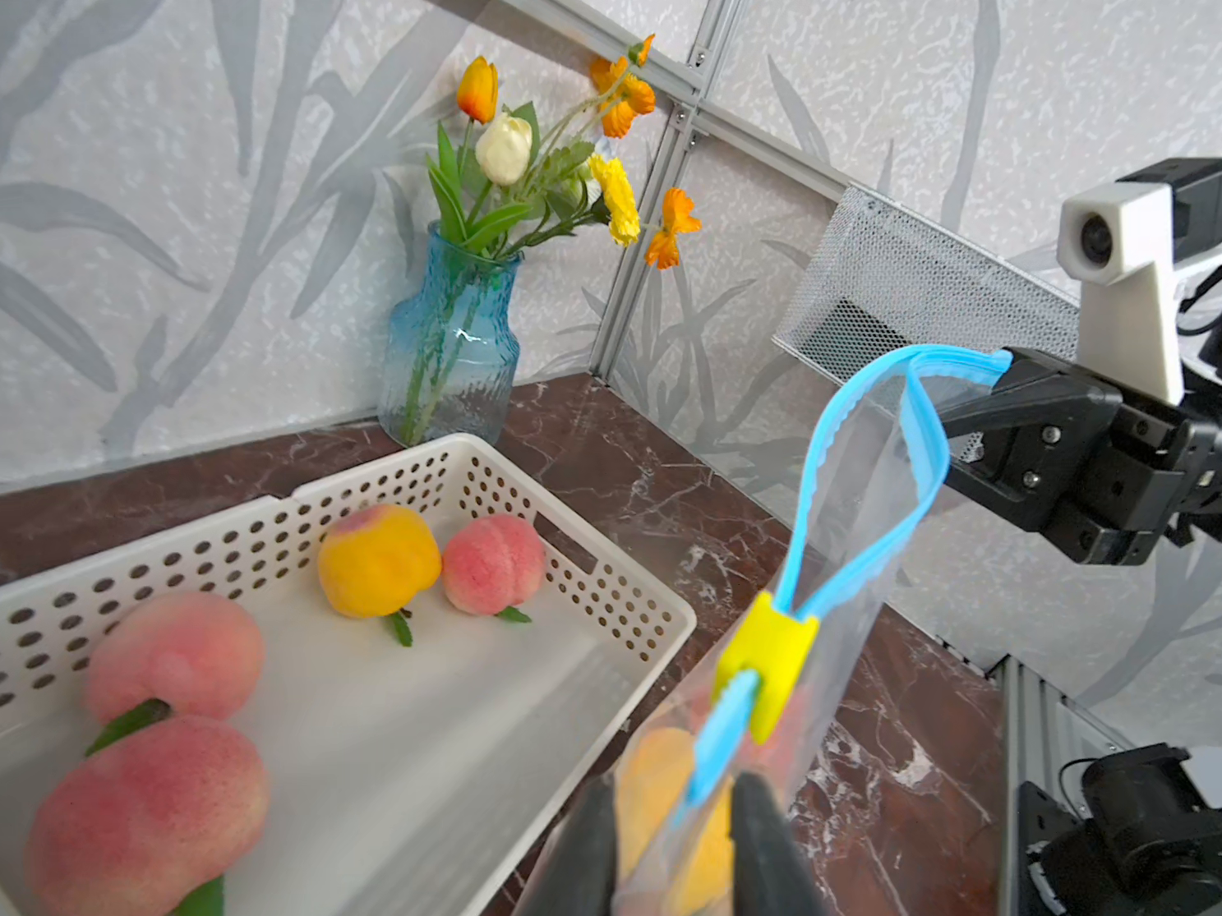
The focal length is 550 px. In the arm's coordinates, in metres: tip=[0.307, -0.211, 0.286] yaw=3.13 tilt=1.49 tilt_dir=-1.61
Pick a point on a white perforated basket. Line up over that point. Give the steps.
White perforated basket: at (488, 453)
Going straight down, the gripper lands at: (676, 802)
Offset right in the image ≈ -0.101 m
Offset up in the image ≈ 0.367 m
Image right, in the arm's axes = (cos(yaw), sin(yaw)) = (cos(3.13), sin(3.13)) = (-1.000, 0.012)
Image up, in the arm's axes = (-sin(yaw), cos(yaw)) = (-0.012, -1.000)
Move = offset right * image right + offset up * image up = -0.101 * (-1.000, 0.012) + 0.367 * (-0.012, -1.000) = (0.097, -0.368) m
Goal = tip + move = (0.307, -0.211) + (0.097, -0.368) = (0.404, -0.579) m
Length of the move = sqrt(0.097^2 + (-0.368)^2) = 0.381 m
Already lined up (within 0.02 m)? 0.381 >= 0.02, so no
